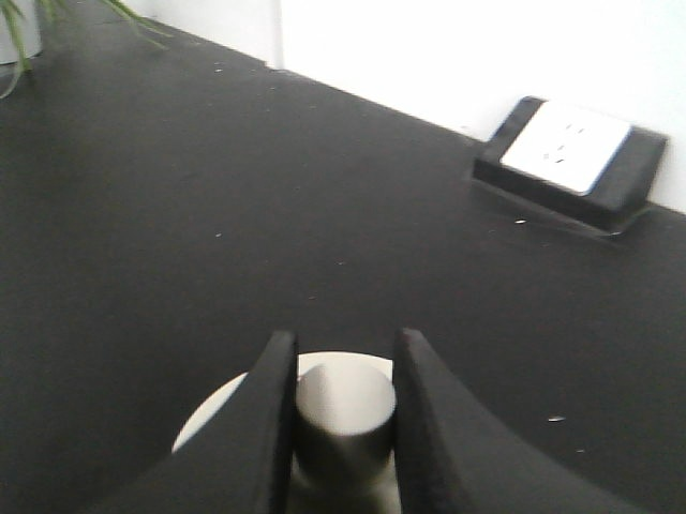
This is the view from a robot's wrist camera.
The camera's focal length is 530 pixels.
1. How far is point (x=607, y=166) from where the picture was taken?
I'd estimate 49cm.
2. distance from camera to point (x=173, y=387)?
Estimated at 33cm.
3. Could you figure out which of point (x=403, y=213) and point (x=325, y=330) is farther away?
Point (x=403, y=213) is farther.
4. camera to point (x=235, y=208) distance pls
Estimated at 50cm.
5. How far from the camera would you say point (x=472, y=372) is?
34cm, roughly.
